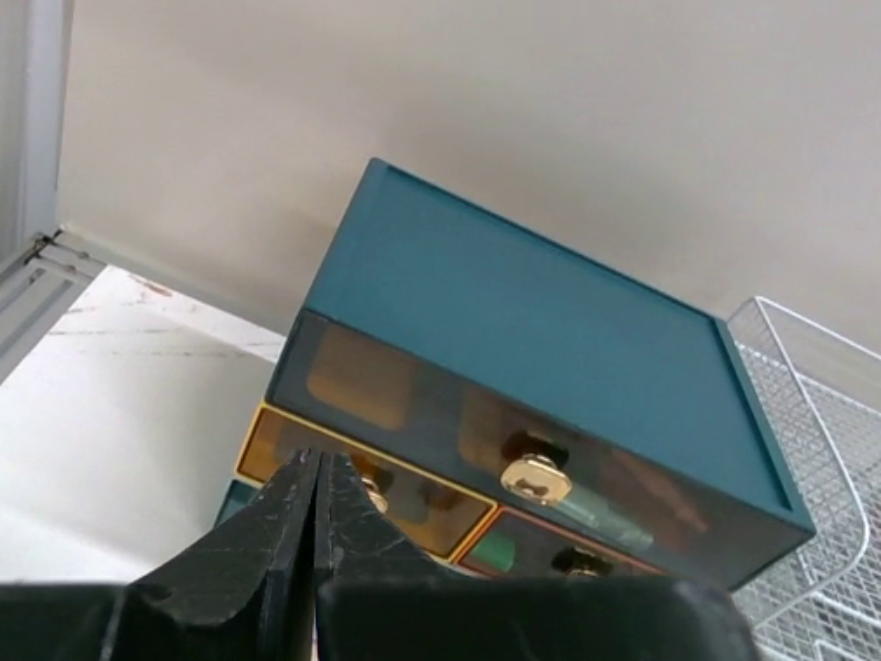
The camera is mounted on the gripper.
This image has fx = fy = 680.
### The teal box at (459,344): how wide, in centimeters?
32.0 cm.

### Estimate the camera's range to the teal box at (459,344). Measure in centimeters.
39.5 cm.

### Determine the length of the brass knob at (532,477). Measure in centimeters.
3.9 cm.

